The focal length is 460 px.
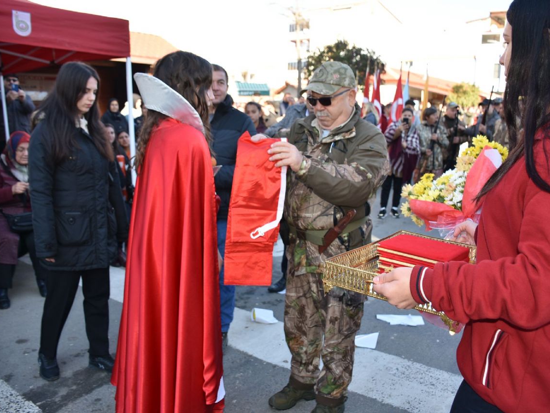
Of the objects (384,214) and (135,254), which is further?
(384,214)

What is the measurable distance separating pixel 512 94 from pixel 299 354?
2142 mm

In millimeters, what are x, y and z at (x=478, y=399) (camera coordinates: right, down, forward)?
(629, 595, 1419)

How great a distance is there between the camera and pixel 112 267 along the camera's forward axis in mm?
5883

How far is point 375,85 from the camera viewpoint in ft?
40.9

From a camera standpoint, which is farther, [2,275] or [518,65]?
[2,275]

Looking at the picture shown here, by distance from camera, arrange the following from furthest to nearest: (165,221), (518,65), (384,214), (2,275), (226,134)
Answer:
(384,214) > (2,275) > (226,134) > (165,221) > (518,65)

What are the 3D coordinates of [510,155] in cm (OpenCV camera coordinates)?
(71, -15, 138)

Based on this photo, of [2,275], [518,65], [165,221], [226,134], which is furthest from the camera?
[2,275]

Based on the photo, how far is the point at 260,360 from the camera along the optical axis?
3.70 metres

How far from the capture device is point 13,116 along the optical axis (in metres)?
8.66

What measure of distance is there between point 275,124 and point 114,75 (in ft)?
30.8

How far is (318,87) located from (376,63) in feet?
37.1

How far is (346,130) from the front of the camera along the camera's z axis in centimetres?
271

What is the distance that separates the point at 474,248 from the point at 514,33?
3.22ft

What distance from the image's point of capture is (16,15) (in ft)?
16.3

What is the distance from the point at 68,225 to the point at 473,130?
9609mm

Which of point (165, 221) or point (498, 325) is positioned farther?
point (165, 221)

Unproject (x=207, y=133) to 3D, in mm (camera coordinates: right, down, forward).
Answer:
(-365, -396, 2529)

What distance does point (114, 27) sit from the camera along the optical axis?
5.63 metres

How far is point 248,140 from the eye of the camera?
2444 millimetres

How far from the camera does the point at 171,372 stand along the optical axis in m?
2.19

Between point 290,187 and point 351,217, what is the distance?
1.33 ft
